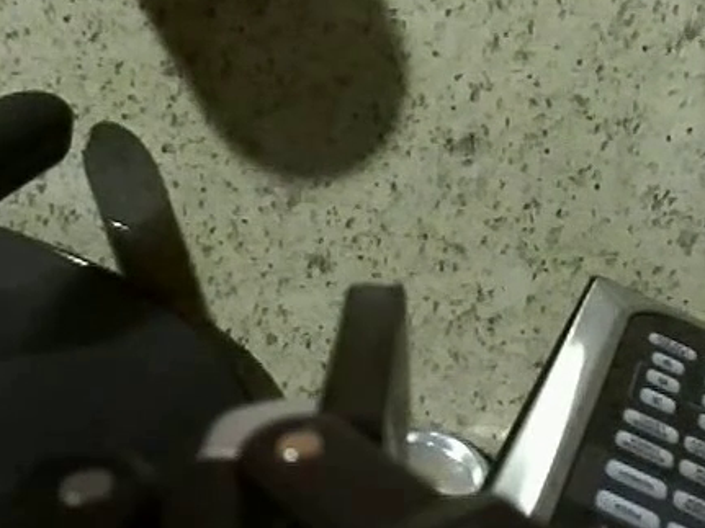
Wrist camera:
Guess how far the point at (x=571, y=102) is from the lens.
45.7 centimeters

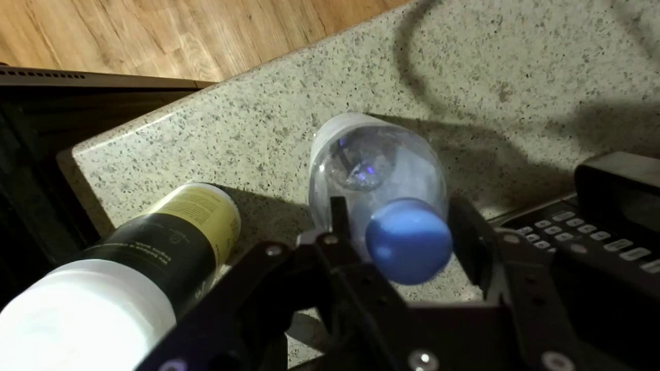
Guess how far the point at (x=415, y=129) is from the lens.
38.3 centimeters

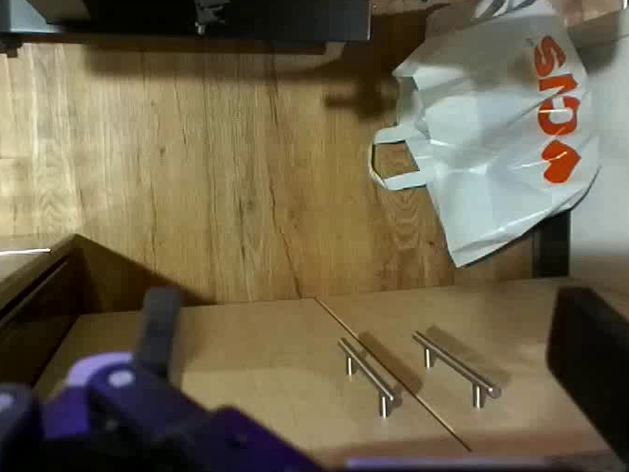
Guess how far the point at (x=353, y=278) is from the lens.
129.9 centimeters

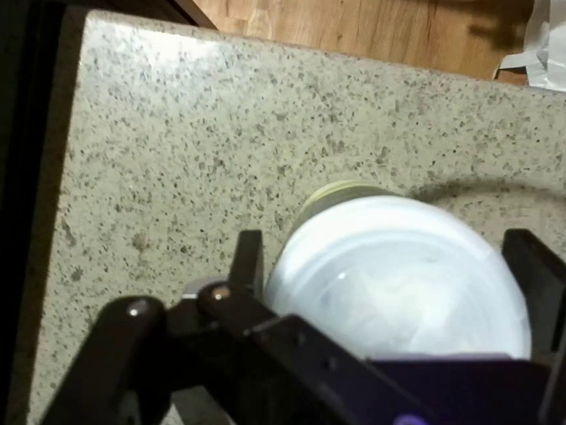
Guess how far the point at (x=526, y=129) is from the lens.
33.5 centimeters

